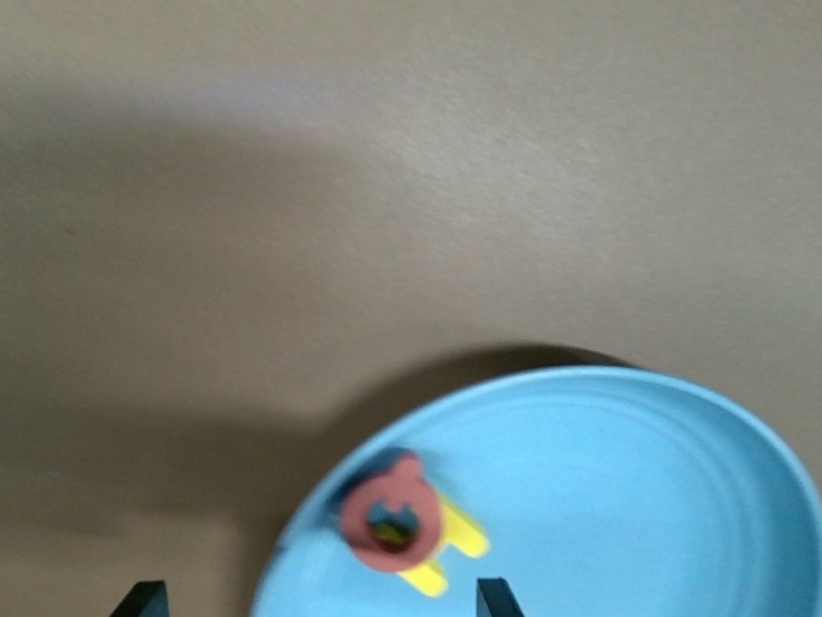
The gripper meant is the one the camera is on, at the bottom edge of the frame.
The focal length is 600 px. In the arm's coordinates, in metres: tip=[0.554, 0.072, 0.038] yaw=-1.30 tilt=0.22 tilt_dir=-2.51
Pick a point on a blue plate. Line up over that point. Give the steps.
Blue plate: at (639, 529)
Where the gripper would land: (320, 537)
Error right in the picture ≈ 0.113 m
Error up in the picture ≈ -0.012 m
Picture right, in the arm's axes = (cos(yaw), sin(yaw)) = (cos(-1.30), sin(-1.30)) = (0.267, -0.964)
Picture up, in the arm's axes = (-sin(yaw), cos(yaw)) = (0.964, 0.267)
Move = error right * picture right + error up * picture up = 0.113 * (0.267, -0.964) + (-0.012) * (0.964, 0.267) = (0.019, -0.112) m
New position = tip + move = (0.554, 0.072) + (0.019, -0.112) = (0.573, -0.040) m
Distance to move = sqrt(0.019^2 + (-0.112)^2) = 0.114 m
Already lined up (within 0.02 m)? 0.114 >= 0.02, so no
